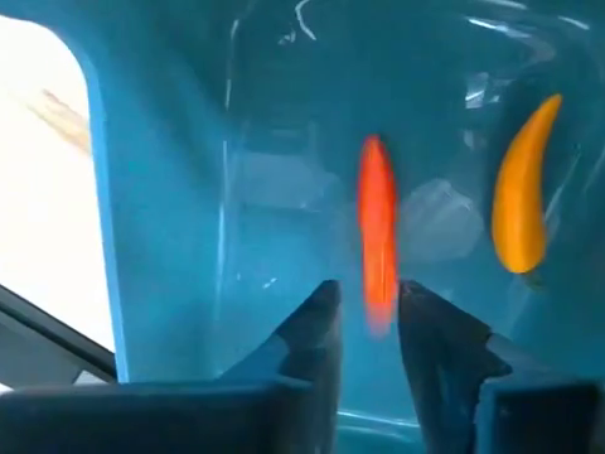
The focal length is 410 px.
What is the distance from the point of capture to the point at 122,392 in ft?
0.118

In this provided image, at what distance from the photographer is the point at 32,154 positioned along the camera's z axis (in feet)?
0.491

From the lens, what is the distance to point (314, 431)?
0.185ft

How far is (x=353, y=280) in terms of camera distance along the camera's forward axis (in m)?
0.146

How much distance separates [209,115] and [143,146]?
28 mm

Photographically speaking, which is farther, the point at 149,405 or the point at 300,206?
the point at 300,206

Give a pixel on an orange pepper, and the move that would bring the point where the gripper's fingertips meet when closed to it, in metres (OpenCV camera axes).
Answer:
(519,189), offset (0.043, -0.030, 0.005)

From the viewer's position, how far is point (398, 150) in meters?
0.122

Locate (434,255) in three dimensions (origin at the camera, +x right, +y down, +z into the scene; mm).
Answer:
(46, 10, 139)

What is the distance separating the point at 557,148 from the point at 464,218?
3.4 centimetres

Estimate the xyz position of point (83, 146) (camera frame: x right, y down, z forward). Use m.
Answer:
(-0.074, -0.027, 0.145)

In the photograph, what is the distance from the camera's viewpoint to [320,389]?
60 millimetres

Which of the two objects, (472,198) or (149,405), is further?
(472,198)

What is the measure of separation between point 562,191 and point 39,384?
24.9cm

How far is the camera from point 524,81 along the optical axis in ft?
0.356

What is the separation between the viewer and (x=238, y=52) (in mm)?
114

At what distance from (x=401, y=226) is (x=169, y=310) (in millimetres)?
78

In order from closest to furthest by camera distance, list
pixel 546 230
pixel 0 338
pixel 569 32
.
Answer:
pixel 569 32 < pixel 546 230 < pixel 0 338
